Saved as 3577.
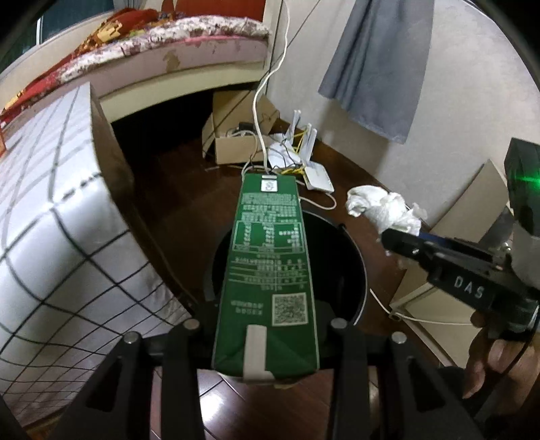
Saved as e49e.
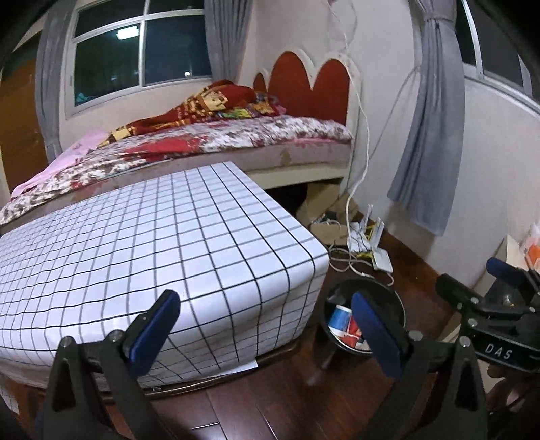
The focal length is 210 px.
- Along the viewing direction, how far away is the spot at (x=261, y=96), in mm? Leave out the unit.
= 1394
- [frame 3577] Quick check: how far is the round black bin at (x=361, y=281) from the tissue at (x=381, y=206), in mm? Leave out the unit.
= 161
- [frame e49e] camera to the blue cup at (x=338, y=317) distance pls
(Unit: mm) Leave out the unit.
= 519
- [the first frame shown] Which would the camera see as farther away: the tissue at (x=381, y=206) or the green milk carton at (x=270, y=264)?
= tissue
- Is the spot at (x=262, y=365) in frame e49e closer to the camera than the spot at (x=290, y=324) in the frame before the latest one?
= No.
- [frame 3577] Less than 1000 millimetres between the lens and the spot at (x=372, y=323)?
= Yes.
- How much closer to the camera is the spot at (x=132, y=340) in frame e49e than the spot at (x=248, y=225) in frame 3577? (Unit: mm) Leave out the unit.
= 43
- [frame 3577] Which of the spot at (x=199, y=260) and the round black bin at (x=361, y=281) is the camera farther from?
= spot at (x=199, y=260)
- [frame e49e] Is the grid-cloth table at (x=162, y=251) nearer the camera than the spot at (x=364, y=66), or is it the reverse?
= grid-cloth table at (x=162, y=251)
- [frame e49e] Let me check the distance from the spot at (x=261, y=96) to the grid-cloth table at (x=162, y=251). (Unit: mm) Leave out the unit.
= 1544
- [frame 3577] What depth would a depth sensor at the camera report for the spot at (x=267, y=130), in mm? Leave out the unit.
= 716
